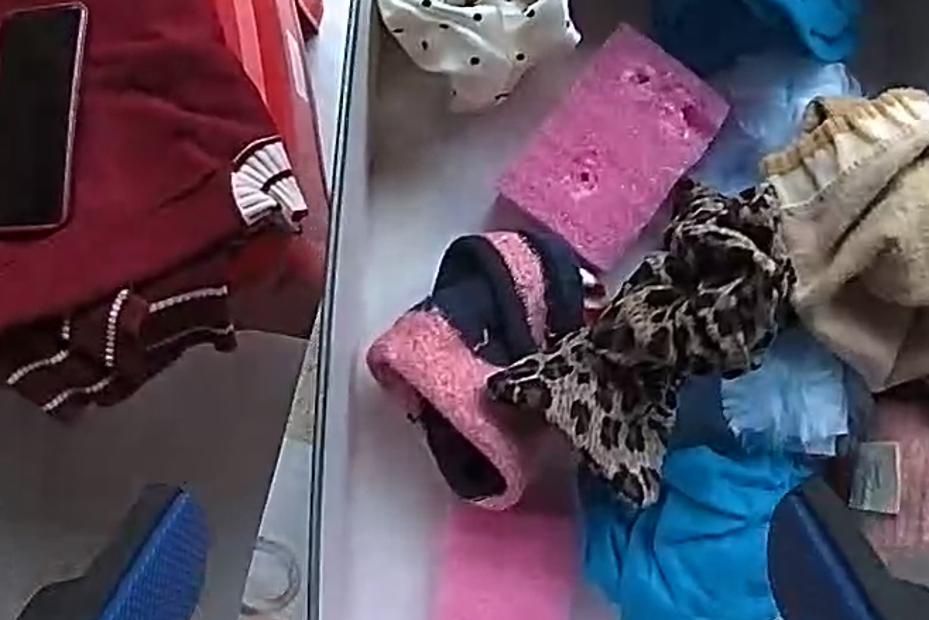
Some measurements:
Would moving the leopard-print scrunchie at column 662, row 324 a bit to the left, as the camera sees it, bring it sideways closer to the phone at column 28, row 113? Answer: Yes
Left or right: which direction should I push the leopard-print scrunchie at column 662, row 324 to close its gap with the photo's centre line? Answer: Left
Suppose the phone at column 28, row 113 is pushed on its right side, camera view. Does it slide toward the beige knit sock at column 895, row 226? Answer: No
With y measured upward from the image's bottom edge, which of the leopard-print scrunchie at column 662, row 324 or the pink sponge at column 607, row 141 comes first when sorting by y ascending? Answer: The leopard-print scrunchie
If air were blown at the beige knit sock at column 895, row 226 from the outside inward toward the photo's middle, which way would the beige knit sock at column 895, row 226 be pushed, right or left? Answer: Left
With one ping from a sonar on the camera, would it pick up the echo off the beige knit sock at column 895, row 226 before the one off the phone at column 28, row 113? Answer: Yes
